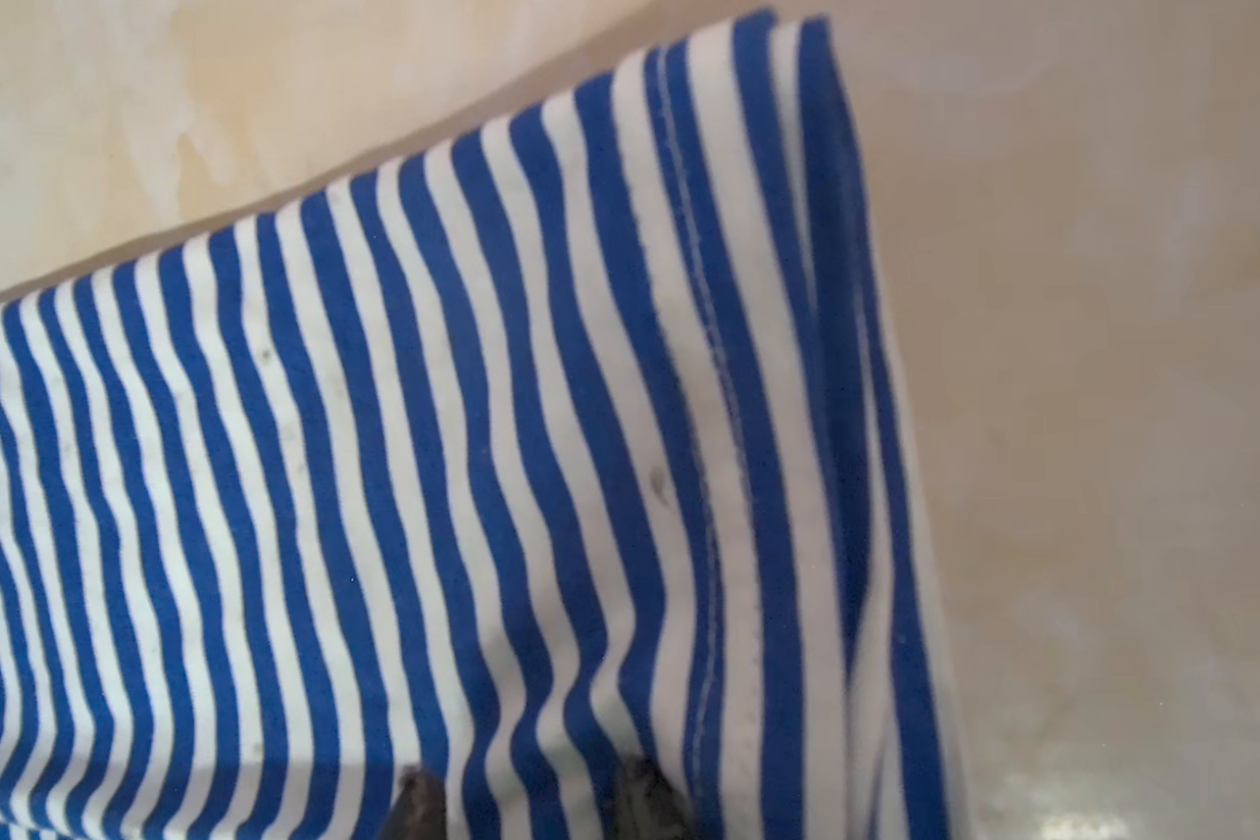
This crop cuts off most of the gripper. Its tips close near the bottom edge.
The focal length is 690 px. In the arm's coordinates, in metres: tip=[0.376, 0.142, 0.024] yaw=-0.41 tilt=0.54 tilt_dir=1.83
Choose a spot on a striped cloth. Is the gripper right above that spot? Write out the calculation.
Striped cloth: pixel (41, 608)
Going straight down, the gripper lands at: (532, 785)
Error right in the picture ≈ -0.100 m
Error up in the picture ≈ 0.013 m
Picture right, in the arm's axes = (cos(yaw), sin(yaw)) = (cos(-0.41), sin(-0.41)) = (0.917, -0.399)
Picture up, in the arm's axes = (-sin(yaw), cos(yaw)) = (0.399, 0.917)
Move = error right · picture right + error up · picture up = -0.100 · (0.917, -0.399) + 0.013 · (0.399, 0.917) = (-0.087, 0.052) m
New position = tip + move = (0.376, 0.142) + (-0.087, 0.052) = (0.289, 0.194) m
Distance to move = √((-0.087)² + 0.052²) = 0.101 m
Lined up (within 0.02 m)? 0.101 ≥ 0.02, so no
